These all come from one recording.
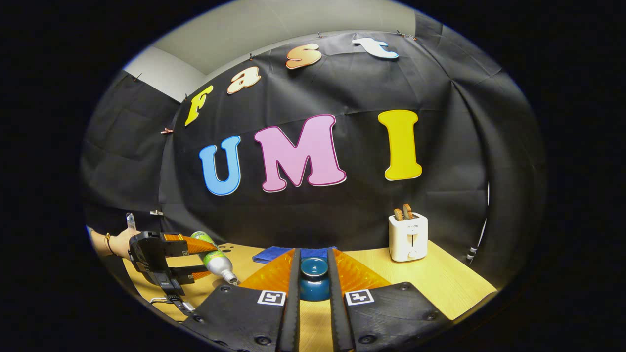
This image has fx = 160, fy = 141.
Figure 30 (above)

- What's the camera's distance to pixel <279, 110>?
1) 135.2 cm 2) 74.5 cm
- 2
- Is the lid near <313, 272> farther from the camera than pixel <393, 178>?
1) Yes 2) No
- 2
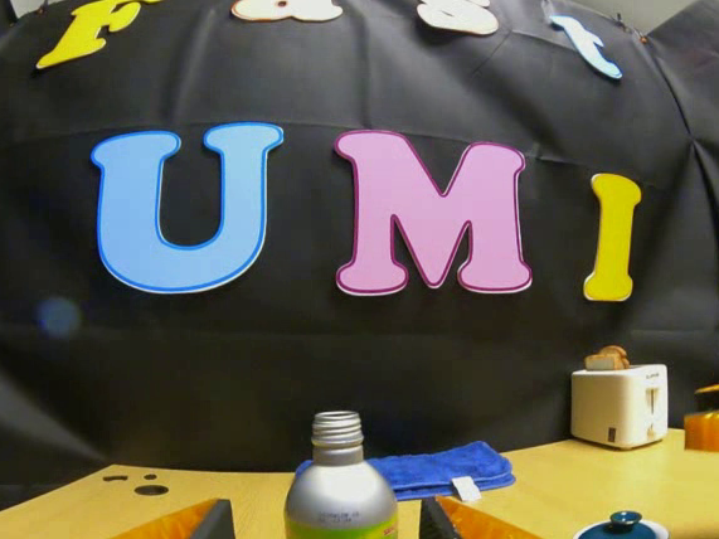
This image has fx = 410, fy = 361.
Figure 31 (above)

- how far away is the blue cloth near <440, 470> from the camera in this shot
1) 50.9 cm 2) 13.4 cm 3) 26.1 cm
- 1
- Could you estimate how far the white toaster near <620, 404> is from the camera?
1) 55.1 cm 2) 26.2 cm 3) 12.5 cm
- 1
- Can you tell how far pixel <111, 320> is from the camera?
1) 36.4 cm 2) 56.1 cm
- 2
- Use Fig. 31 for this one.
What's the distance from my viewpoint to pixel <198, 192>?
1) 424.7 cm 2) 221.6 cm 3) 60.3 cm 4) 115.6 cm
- 3
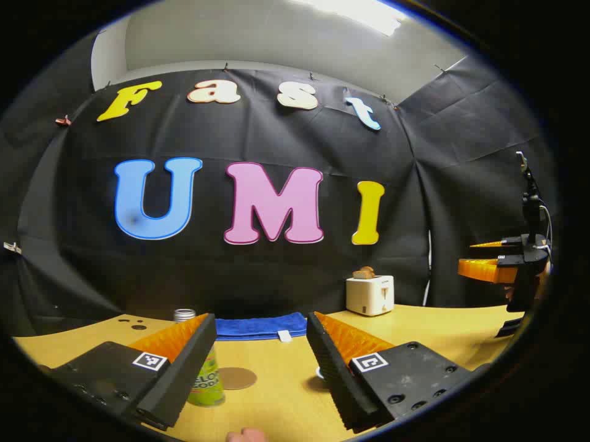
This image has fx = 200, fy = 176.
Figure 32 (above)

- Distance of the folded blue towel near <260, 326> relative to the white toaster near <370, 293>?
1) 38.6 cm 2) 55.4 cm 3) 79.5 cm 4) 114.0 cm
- 1
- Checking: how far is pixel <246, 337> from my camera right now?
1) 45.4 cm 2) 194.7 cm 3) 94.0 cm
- 1
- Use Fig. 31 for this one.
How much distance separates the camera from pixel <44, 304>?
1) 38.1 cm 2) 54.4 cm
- 2
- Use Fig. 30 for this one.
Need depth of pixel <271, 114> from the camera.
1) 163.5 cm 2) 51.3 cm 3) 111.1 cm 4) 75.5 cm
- 4
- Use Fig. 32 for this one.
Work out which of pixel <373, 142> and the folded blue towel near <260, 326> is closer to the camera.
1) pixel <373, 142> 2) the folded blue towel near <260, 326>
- 2
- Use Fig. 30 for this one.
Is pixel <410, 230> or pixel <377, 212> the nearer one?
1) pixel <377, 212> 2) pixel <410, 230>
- 2
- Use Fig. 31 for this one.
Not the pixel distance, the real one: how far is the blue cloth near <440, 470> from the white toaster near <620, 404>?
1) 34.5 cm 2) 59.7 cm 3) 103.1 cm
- 1
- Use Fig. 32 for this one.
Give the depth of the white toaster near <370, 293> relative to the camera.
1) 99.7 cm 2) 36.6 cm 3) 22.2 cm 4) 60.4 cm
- 4
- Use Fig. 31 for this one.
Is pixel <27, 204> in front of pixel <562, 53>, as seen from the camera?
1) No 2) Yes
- 2
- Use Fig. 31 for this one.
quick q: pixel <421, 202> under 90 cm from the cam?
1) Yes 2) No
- 1
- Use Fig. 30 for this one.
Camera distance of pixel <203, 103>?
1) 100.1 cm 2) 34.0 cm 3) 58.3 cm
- 1
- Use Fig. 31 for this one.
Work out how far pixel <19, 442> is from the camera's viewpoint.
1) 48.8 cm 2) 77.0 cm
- 1
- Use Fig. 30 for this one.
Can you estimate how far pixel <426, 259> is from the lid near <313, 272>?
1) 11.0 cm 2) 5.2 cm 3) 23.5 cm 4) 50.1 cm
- 4
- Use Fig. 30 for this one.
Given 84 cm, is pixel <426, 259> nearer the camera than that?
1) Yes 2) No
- 1
